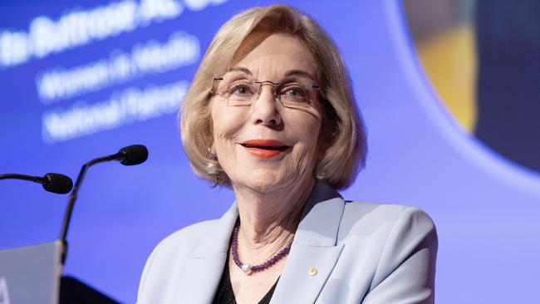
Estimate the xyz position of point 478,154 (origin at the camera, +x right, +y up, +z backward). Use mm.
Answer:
(891, -12, -6676)

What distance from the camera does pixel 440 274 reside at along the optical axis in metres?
6.81

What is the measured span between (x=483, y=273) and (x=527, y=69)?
88cm

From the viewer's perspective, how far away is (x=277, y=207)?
5066 mm

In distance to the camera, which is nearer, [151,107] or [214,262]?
[214,262]

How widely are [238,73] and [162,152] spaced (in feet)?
12.6

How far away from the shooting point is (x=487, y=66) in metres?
6.71

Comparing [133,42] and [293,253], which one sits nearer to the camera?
[293,253]

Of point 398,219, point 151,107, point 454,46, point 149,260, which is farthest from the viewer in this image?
point 151,107

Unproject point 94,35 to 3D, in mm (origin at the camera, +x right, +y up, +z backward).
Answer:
(-1062, 705, -9422)

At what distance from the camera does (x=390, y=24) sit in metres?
7.25

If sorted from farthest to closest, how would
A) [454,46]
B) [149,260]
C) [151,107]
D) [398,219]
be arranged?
[151,107]
[454,46]
[149,260]
[398,219]

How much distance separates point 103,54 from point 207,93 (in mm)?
4113

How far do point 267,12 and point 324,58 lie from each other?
0.87 feet

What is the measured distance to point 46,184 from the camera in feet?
15.4

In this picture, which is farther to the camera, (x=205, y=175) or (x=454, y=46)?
(x=454, y=46)

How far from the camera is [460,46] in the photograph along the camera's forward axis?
6812 millimetres

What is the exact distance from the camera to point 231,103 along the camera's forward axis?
4992 millimetres

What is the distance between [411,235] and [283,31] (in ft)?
3.03

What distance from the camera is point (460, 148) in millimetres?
6773

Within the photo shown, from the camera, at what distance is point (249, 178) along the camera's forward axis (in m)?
4.83

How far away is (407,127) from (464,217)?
574 mm

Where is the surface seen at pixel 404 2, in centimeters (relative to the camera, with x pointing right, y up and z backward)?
(62, 69, -717)
